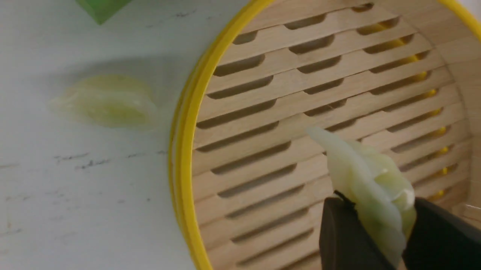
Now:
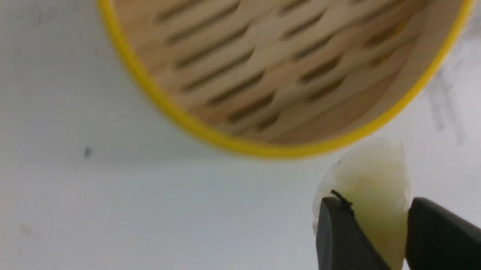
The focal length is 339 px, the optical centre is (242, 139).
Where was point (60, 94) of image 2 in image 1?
[91, 252]
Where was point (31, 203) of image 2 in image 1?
out of view
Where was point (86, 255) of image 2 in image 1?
out of view
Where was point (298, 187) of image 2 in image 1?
out of view
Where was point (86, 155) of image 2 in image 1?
out of view
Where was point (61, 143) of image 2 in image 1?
out of view
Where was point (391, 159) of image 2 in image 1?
out of view
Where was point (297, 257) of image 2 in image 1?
out of view
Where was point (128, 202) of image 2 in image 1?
out of view
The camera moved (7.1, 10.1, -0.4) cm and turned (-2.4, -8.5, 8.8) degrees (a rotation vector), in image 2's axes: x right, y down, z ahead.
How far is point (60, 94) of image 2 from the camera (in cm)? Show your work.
Match in image 1: (91, 252)
Lens distortion: small
Corrected for the turn = (91, 252) rotated by (2.4, 8.5, -8.8) degrees = (166, 248)
Shift in y = 248 - 94 = 154 px
Pixels from centre = 248 - 139 = 109 px
Depth = (focal length * move down - pixels from centre * move ahead) / shift = (339 * 10.1 - 109 * (-0.4)) / 154 = (3423.9 - (-43.6)) / 154 = 3467.5 / 154 = 22.5 cm
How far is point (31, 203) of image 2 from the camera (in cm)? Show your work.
Match in image 1: out of view, so can't triangulate
Estimated depth ≈ 22.8 cm
